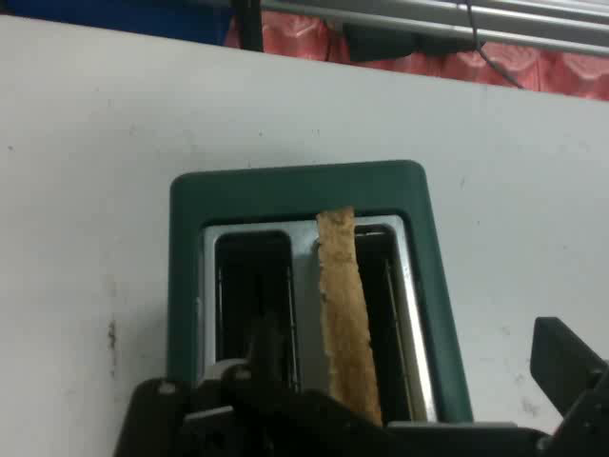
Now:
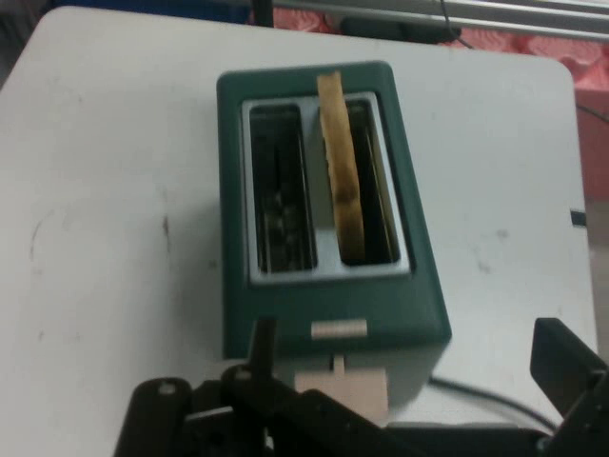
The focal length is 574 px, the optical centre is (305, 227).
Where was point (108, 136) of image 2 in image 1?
[44, 201]
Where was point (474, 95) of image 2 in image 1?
[515, 152]
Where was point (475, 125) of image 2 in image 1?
[517, 194]
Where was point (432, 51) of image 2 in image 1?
[462, 89]
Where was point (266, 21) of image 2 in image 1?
[254, 37]
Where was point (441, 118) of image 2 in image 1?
[473, 183]
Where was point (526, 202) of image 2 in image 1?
[585, 307]
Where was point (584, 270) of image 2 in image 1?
out of view
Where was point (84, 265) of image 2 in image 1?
[1, 391]
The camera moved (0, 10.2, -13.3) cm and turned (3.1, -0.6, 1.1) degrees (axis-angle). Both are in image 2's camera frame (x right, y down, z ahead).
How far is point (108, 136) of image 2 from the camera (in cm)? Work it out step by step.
Match in image 1: (44, 201)
Lens distortion: small
Without the rotation = (44, 201) rotated by (-3.1, 0.6, -1.1) degrees = (51, 237)
Parallax in y = 237 - 136 = 101 px
Pixels from centre = 237 - 227 = 10 px
Depth = (focal length · move down - pixels from centre · move ahead) / parallax = (574 · 10.2 - 10 · (-13.3)) / 101 = (5854.8 - (-133)) / 101 = 5987.8 / 101 = 59.3 cm
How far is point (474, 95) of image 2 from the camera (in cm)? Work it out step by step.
Match in image 1: (515, 152)
Lens distortion: small
Without the rotation = (515, 152) rotated by (-3.1, 0.6, -1.1) degrees = (519, 179)
Parallax in y = 179 - 95 = 84 px
Pixels from centre = 179 - 227 = -48 px
Depth = (focal length · move down - pixels from centre · move ahead) / parallax = (574 · 10.2 - (-48) · (-13.3)) / 84 = (5854.8 - 638.4) / 84 = 5216.4 / 84 = 62.1 cm
